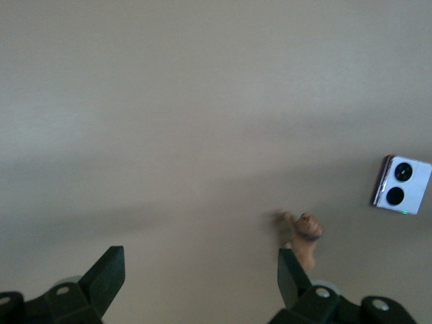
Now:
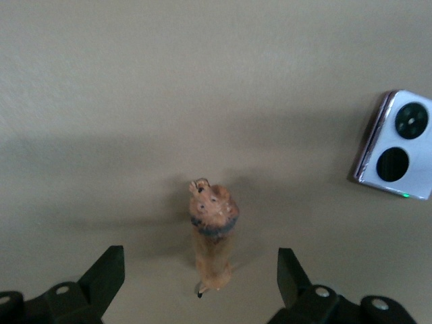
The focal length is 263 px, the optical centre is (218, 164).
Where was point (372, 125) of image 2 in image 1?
[381, 174]
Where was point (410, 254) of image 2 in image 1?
[410, 247]
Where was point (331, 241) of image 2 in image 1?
[363, 241]
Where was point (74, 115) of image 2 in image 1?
[225, 181]
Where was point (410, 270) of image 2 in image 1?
[411, 257]
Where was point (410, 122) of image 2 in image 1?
[402, 172]
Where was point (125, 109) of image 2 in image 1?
[251, 176]
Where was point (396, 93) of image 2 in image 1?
[394, 157]
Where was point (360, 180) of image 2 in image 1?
[378, 205]
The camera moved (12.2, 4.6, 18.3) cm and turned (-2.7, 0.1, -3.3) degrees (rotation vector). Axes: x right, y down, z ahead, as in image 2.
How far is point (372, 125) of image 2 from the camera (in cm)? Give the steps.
In image 1: (381, 174)
Lens distortion: small
Without the rotation = (381, 174) rotated by (2.7, -0.1, 3.3) degrees = (380, 171)
Parallax in y = 171 - 125 = 46 px
Pixels from centre = 171 - 164 = 7 px
Depth = (focal length * move down - pixels from centre * move ahead) / parallax = (263 * 4.6 - 7 * 18.3) / 46 = (1209.8 - 128.1) / 46 = 1081.7 / 46 = 23.5 cm
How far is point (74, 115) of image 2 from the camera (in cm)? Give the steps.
In image 1: (225, 181)
Lens distortion: small
Without the rotation = (225, 181) rotated by (2.7, -0.1, 3.3) degrees = (224, 169)
Parallax in x = 224 - 74 = 150 px
Pixels from centre = 224 - 218 = 6 px
Depth = (focal length * move right - pixels from centre * move ahead) / parallax = (263 * 12.2 - 6 * 18.3) / 150 = (3208.6 - 109.8) / 150 = 3098.8 / 150 = 20.7 cm
